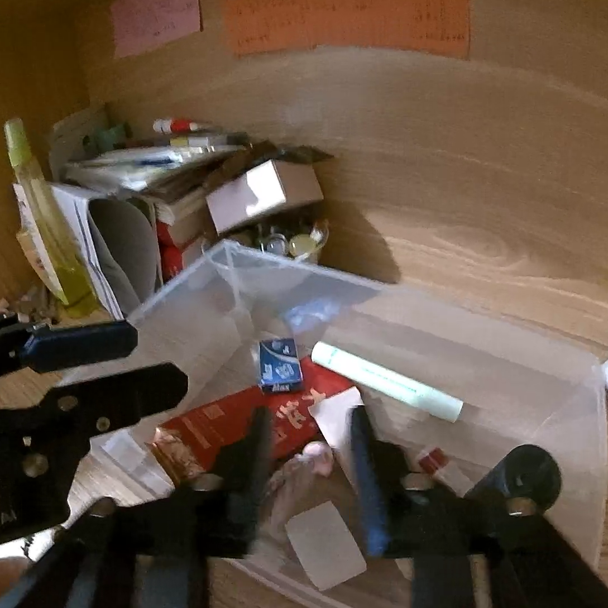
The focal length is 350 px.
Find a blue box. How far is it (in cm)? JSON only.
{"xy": [277, 360], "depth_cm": 23.5}
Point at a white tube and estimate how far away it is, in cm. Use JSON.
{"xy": [361, 370], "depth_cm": 22.2}
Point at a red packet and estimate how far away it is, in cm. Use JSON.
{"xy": [184, 444], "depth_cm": 17.2}
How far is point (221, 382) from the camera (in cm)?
24.4
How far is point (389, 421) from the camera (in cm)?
21.0
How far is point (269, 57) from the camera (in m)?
0.23
